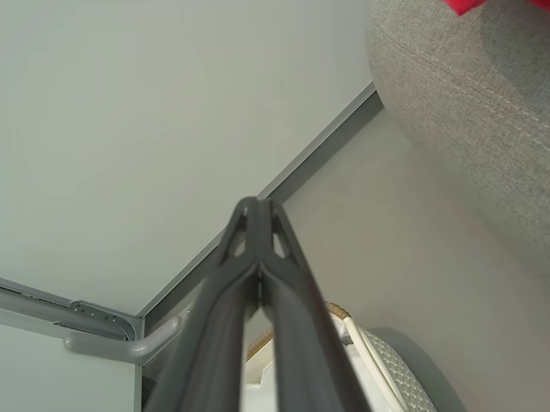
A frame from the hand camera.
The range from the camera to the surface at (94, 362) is 74.8 centimeters.
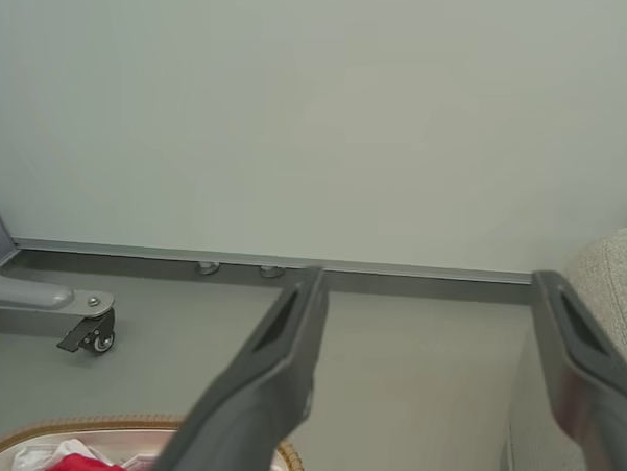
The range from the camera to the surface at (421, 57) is 57.1 centimeters.
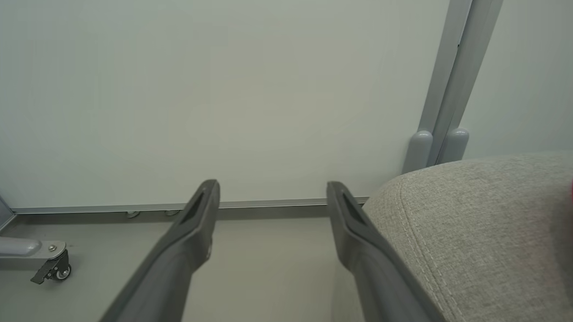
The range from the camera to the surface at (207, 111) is 47.5 centimeters.
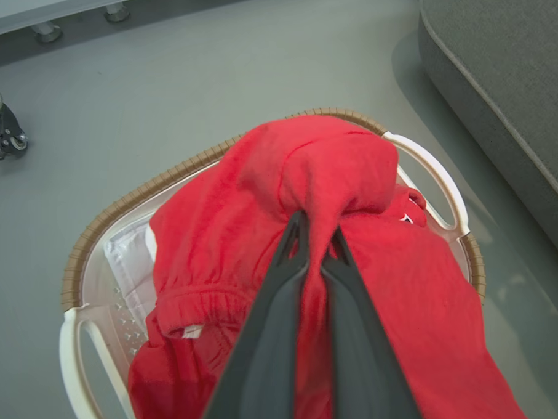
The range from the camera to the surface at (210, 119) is 43.7 centimeters.
